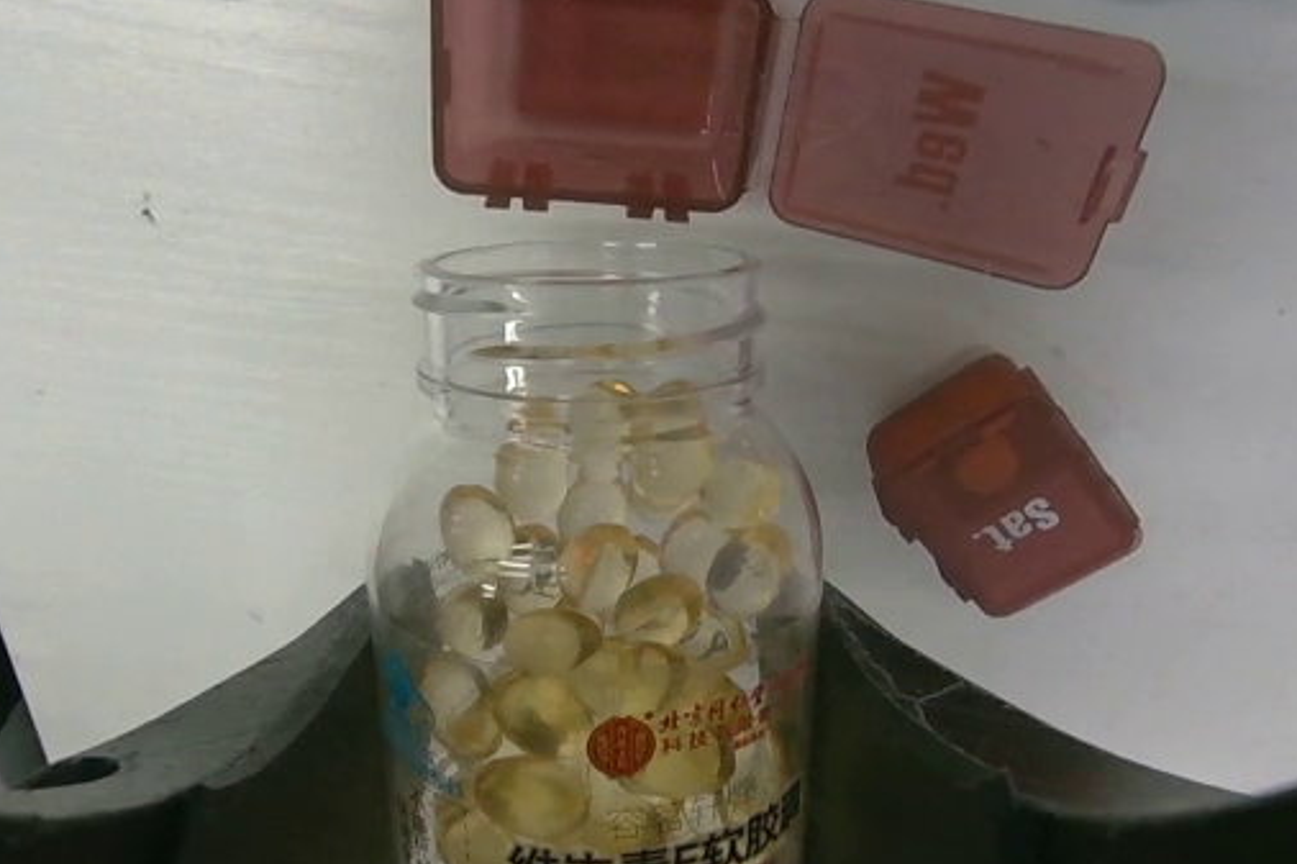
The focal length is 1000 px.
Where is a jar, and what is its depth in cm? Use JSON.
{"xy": [595, 573], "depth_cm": 9.4}
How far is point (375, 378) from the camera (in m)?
0.164
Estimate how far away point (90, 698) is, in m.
0.212
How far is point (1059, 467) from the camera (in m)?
0.150
